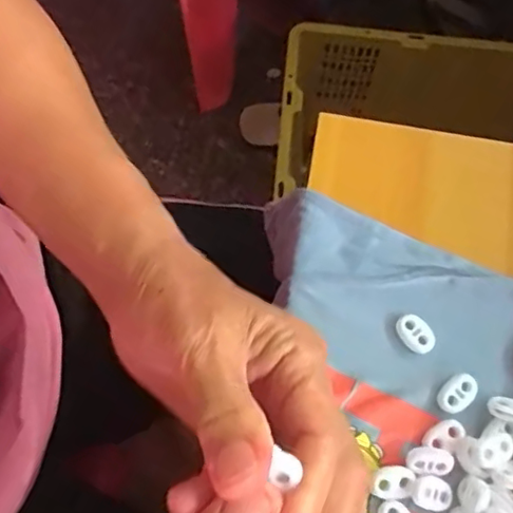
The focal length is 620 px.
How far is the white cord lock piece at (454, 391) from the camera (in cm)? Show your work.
Opposite edges: (440, 409), (474, 378)
Actual span ≈ 2.4 cm
Apparent span = √((474 − 440)² + (409 − 378)²) = 46 px
Distance from the camera = focal length × actual span / apparent span = 620 × 2.4 / 46 = 32.3 cm
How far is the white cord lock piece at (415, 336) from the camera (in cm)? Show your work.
Opposite edges: (399, 317), (431, 350)
Actual span ≈ 2.5 cm
Apparent span = √((431 − 399)² + (350 − 317)²) = 46 px
Distance from the camera = focal length × actual span / apparent span = 620 × 2.5 / 46 = 33.7 cm
